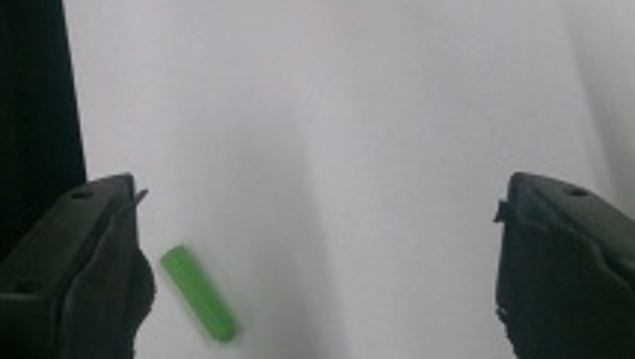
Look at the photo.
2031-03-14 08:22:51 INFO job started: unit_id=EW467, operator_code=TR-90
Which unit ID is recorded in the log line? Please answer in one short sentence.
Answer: The recorded unit ID is EW467.
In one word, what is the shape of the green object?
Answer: Cylindrical
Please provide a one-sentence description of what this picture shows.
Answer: The picture shows a small green rod-like object lying on a plain pale surface, with two dark gripper fingers visible at the left and right edges and a black area at the upper left.
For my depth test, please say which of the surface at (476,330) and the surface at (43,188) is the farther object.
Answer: The surface at (43,188) is deeper.
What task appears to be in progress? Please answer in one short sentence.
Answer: The open gripper appears to be positioned to pick up an object from the surface below.
